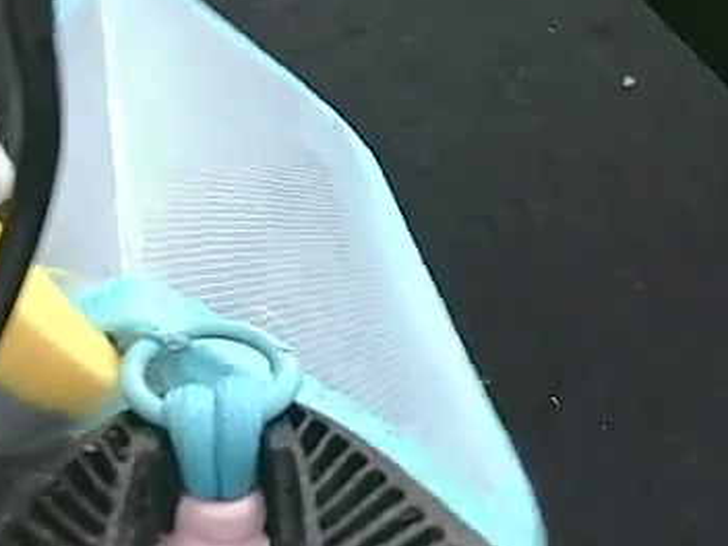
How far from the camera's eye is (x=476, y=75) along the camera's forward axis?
1.315 ft

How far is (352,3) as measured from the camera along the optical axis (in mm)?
401

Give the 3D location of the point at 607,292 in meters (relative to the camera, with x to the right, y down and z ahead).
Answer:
(0.090, 0.007, 0.357)

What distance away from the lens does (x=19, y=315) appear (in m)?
0.113

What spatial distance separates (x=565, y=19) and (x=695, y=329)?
162 mm

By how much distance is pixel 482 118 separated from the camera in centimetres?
38.7

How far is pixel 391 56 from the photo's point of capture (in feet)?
1.278

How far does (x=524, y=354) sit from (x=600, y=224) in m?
0.076

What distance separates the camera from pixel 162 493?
11.7 cm

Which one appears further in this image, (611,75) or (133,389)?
(611,75)

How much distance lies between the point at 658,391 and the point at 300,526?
26.0 cm

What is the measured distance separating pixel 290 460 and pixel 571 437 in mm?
218

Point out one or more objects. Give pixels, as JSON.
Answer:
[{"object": "zipper pull cord", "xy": [199, 422]}]

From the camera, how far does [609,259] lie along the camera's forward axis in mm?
367

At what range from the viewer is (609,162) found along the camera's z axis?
39.7 centimetres

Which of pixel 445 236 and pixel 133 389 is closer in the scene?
pixel 133 389

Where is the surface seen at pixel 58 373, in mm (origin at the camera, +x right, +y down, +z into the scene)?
(-41, 13, 123)
